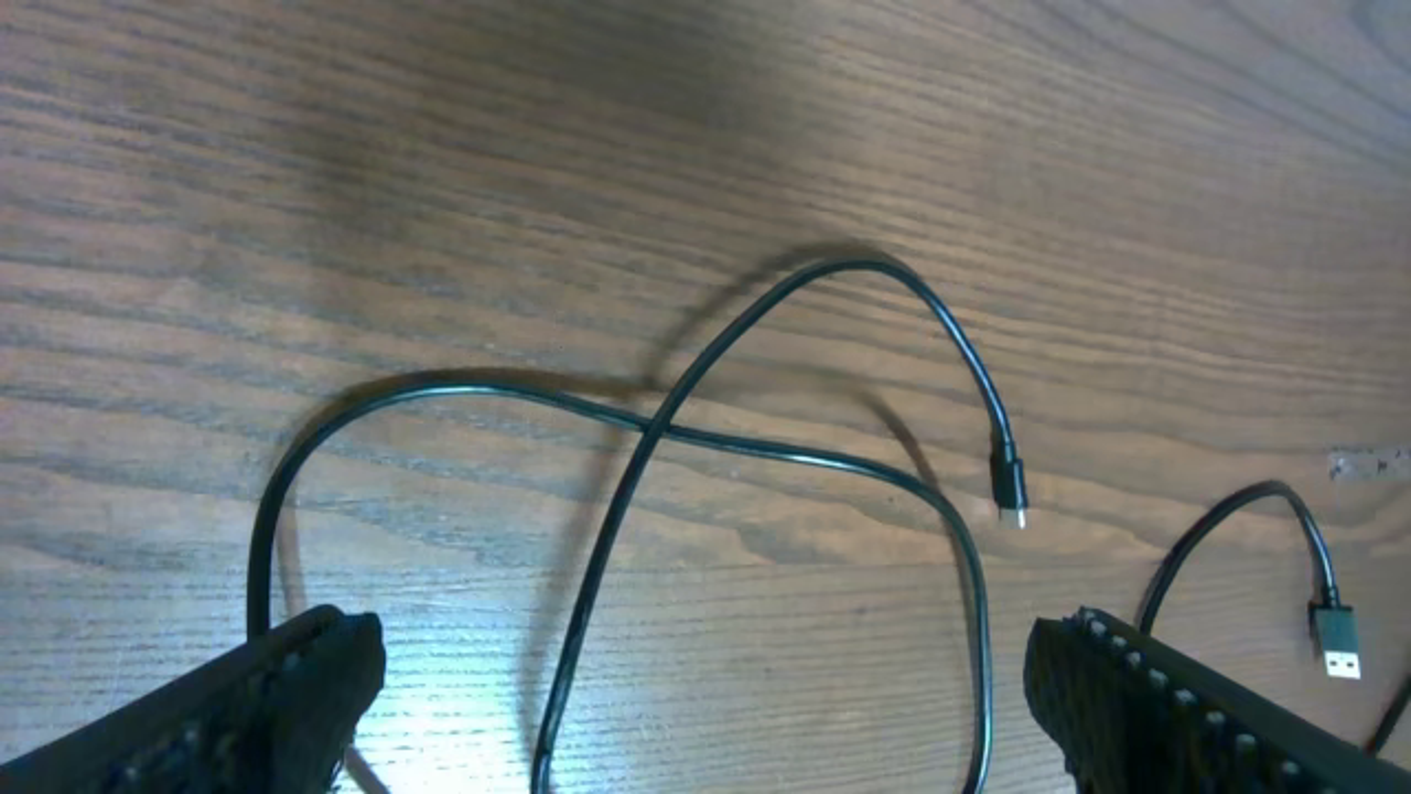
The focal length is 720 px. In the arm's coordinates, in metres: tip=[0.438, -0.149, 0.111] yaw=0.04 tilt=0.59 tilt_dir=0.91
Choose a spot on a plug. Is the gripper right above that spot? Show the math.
Plug: at (1334, 625)
Spot straight below the gripper: (542, 507)
Offset right in the image ≈ 0.373 m
Offset up in the image ≈ -0.078 m
Image right, in the arm's axes = (cos(yaw), sin(yaw)) = (cos(0.04), sin(0.04)) = (0.999, 0.040)
Image up, in the arm's axes = (-sin(yaw), cos(yaw)) = (-0.040, 0.999)
Move = offset right × image right + offset up × image up = 0.373 × (0.999, 0.040) + (-0.078) × (-0.040, 0.999) = (0.376, -0.063) m
New position = tip + move = (0.438, -0.149) + (0.376, -0.063) = (0.814, -0.212) m
Distance to move = √(0.376² + (-0.063)²) = 0.381 m
Lined up (within 0.02 m)? 0.381 ≥ 0.02, so no
